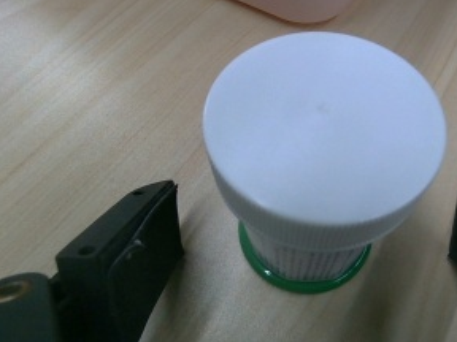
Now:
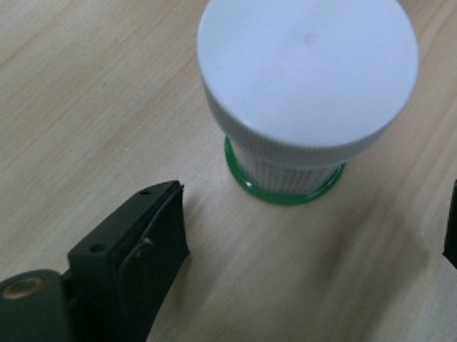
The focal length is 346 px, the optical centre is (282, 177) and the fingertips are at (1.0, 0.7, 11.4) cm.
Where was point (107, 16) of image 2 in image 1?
[116, 115]
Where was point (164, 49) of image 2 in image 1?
[172, 140]
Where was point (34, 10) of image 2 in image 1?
[47, 117]
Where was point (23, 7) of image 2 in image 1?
[37, 116]
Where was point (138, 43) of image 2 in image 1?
[146, 137]
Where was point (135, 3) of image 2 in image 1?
[144, 101]
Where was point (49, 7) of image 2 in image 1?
[63, 113]
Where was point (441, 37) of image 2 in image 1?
[448, 99]
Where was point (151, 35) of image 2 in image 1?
[159, 128]
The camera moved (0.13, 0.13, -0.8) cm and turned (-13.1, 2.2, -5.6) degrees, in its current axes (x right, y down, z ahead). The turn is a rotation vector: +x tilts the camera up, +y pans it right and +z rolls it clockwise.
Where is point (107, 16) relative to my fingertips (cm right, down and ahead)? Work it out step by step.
Match in image 1: (116, 115)
Lens distortion: small, but the shift is too small to rely on once the turn is undone
Depth ≈ 12.1 cm
Right of the camera = (x - centre x) * depth / focal length = (107 - 282) * 12.1 / 346 = -6.1 cm
Down from the camera = (y - centre y) * depth / focal length = (16 - 177) * 12.1 / 346 = -5.6 cm
Offset = (right, down, depth) - fingertips = (-6.1, -5.6, 12.1) - (1.0, 0.7, 11.4) = (-7.1, -6.3, 0.7) cm
Would the fingertips close on that exact spot? no
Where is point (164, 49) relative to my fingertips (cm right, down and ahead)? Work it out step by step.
Match in image 1: (172, 140)
Lens distortion: small
Without the rotation = (172, 140) rotated by (13.1, -2.2, 5.6) degrees = (159, 43)
Shift in y = 43 - 49 = -6 px, too small to triangulate
Depth ≈ 12.0 cm
Right of the camera = (x - centre x) * depth / focal length = (164 - 282) * 12.0 / 346 = -4.1 cm
Down from the camera = (y - centre y) * depth / focal length = (49 - 177) * 12.0 / 346 = -4.4 cm
Offset = (right, down, depth) - fingertips = (-4.1, -4.4, 12.0) - (1.0, 0.7, 11.4) = (-5.1, -5.1, 0.6) cm
Would the fingertips close on that exact spot? no
